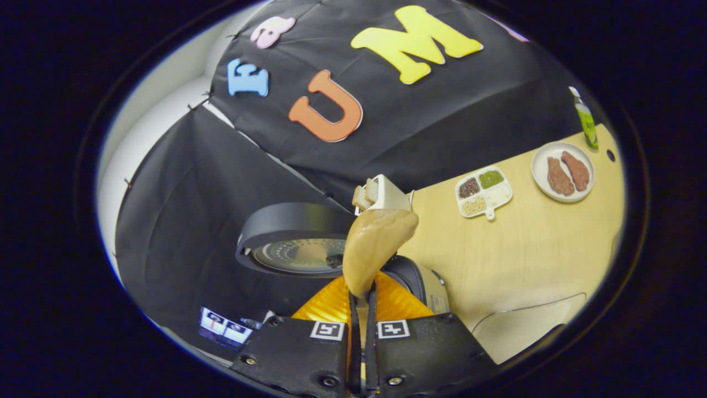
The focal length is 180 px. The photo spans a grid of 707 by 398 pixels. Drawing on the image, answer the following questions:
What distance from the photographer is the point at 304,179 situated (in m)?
0.904

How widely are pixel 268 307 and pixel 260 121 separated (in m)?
1.275

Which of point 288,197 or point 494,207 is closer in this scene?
point 494,207

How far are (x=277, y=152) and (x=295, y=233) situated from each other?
83.5cm

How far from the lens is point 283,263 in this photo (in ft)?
0.816

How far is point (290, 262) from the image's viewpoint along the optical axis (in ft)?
0.834

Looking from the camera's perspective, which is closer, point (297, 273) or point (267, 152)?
point (297, 273)

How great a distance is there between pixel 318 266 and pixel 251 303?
40.84 inches

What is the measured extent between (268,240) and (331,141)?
0.638m

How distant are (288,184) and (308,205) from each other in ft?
2.310

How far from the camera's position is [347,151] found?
2.344 feet

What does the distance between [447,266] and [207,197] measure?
1.262 m

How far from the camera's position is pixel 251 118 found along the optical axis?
703mm

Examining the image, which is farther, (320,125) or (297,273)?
(320,125)

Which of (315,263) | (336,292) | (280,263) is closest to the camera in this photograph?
(336,292)

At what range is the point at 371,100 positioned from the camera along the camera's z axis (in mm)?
519

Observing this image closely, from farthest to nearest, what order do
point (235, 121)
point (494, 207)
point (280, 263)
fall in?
point (235, 121), point (494, 207), point (280, 263)

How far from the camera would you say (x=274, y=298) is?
3.108ft

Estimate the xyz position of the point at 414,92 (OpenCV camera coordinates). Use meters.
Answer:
(0.191, -0.401, 0.442)

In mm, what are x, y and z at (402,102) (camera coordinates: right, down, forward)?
(157, -377, 487)

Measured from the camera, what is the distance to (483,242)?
1.086ft

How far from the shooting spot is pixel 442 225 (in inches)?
18.58

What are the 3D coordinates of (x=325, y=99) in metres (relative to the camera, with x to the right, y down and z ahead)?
(-0.113, -0.444, 0.559)
